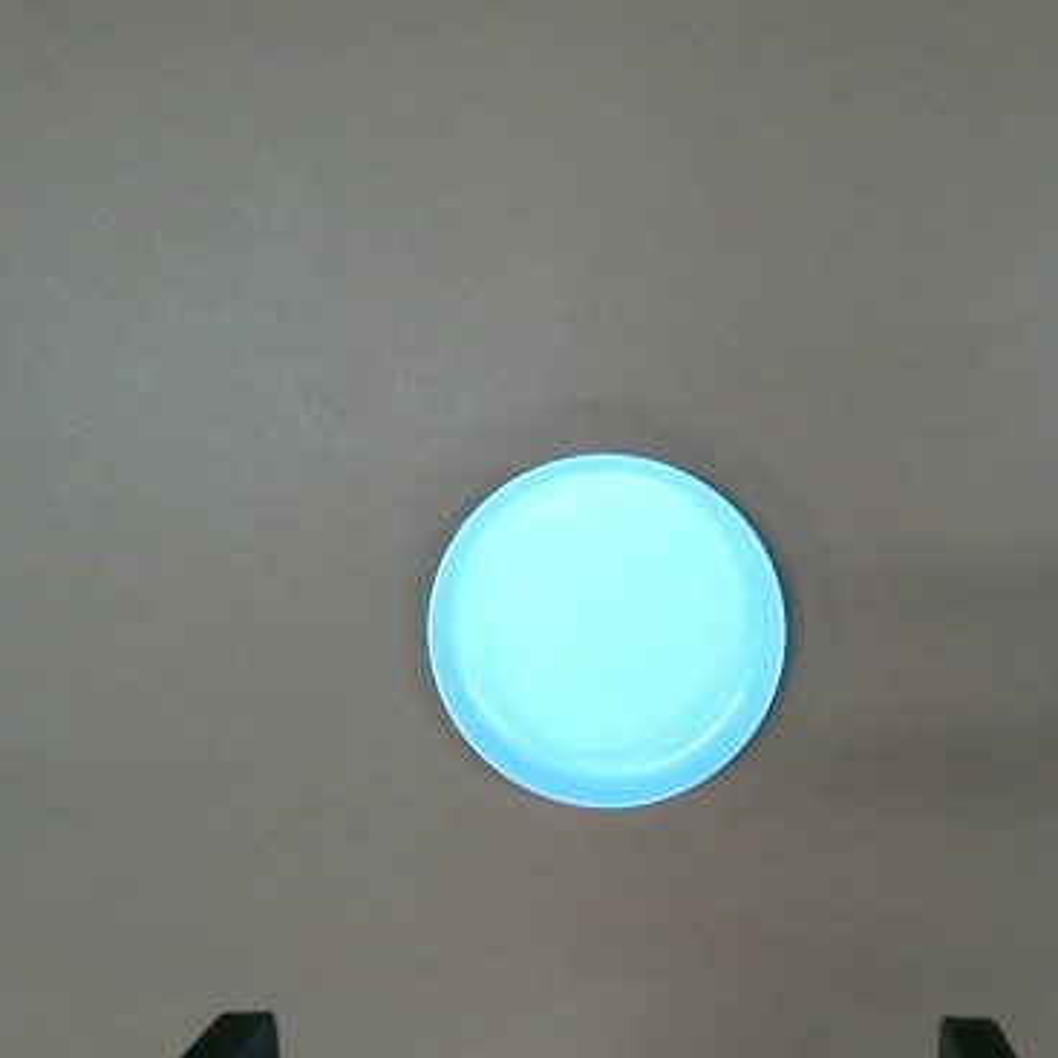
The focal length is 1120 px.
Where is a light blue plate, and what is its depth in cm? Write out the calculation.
Location: (606, 601)
Endpoints: (428, 631), (785, 631)
Span in pixels = 785 - 428 = 357 px
True span: about 18.7 cm
Distance from the camera = focal length * true span / span in pixels = 1120 * 18.7 / 357 = 58.7 cm
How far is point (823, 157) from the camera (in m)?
0.558
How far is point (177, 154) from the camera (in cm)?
55.8
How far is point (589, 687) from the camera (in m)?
0.602
